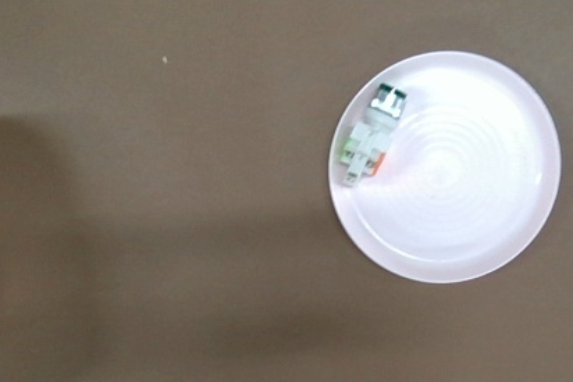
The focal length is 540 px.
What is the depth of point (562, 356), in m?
0.475
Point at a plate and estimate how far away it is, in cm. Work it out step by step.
Pixel: (458, 200)
Edges: (328, 167), (559, 167)
Size in the image = 559 - 328 = 231 px
Real size ≈ 18.5 cm
Distance from the camera = focal length * real size / size in the image = 540 * 18.5 / 231 = 43.2 cm
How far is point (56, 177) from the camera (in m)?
0.479
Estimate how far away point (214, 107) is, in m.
0.455
